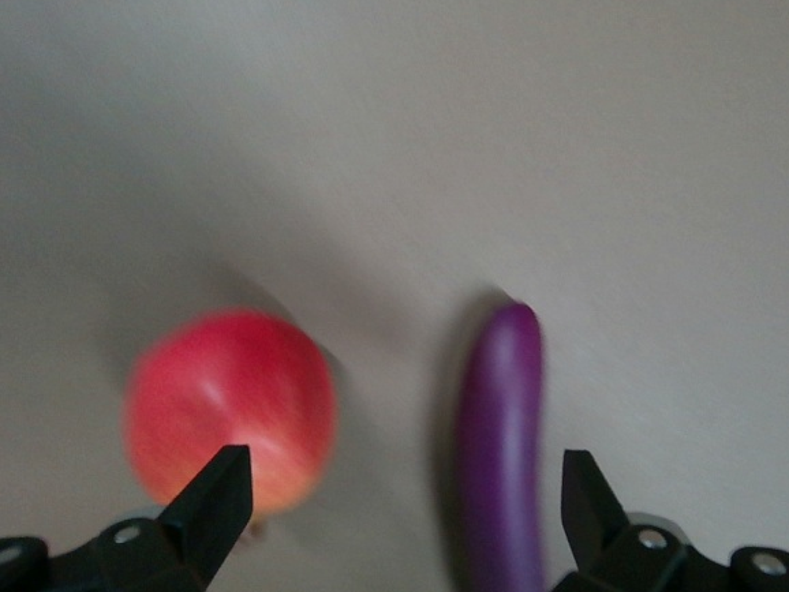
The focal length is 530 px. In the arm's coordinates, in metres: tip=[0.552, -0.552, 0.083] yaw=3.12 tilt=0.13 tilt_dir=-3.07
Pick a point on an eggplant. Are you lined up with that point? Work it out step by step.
Eggplant: at (498, 465)
Spot straight below the gripper: (395, 400)
Offset right in the image ≈ 0.040 m
Offset up in the image ≈ -0.020 m
Image right, in the arm's axes = (cos(yaw), sin(yaw)) = (cos(3.12), sin(3.12)) = (-1.000, 0.022)
Image up, in the arm's axes = (-sin(yaw), cos(yaw)) = (-0.022, -1.000)
Move = offset right × image right + offset up × image up = 0.040 × (-1.000, 0.022) + (-0.020) × (-0.022, -1.000) = (-0.040, 0.021) m
New position = tip + move = (0.552, -0.552) + (-0.040, 0.021) = (0.512, -0.531) m
Length of the move = √((-0.040)² + 0.021²) = 0.045 m
Lined up (within 0.02 m)? 0.045 ≥ 0.02, so no
